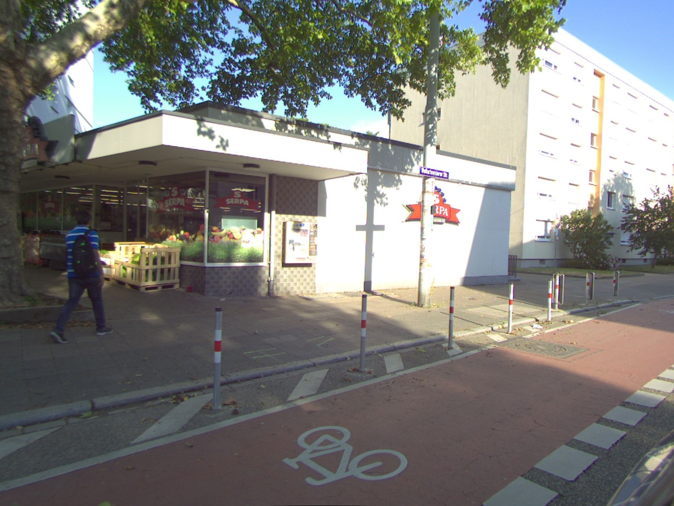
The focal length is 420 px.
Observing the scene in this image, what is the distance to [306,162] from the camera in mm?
8673

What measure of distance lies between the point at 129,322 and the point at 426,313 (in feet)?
19.0

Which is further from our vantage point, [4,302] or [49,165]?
[49,165]

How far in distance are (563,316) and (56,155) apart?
12.3 meters

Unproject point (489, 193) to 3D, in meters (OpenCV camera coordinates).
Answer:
(5.61, -2.10, 15.58)

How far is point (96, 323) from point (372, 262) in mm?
7938

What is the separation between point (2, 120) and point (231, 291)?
542 centimetres

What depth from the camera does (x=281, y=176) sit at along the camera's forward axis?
34.6 ft

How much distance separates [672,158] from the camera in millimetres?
42083

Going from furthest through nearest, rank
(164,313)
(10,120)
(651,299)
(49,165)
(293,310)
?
1. (651,299)
2. (49,165)
3. (293,310)
4. (164,313)
5. (10,120)

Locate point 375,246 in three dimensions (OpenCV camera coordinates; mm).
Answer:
(1125, -173, 12527)

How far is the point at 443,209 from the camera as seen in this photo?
46.0 feet

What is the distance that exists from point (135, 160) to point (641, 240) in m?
36.5

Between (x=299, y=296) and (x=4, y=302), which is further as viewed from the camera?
(x=299, y=296)

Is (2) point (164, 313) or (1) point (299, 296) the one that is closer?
(2) point (164, 313)

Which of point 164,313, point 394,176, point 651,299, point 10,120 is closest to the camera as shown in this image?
point 10,120

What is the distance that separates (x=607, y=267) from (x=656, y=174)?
18704 mm

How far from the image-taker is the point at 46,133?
9658mm

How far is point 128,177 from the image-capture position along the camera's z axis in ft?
38.5

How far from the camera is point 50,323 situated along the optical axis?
18.8 feet

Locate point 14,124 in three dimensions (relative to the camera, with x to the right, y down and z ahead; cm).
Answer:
(-475, -181, 597)

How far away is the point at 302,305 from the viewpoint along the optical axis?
9.26m

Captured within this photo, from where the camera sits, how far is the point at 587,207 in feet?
94.1
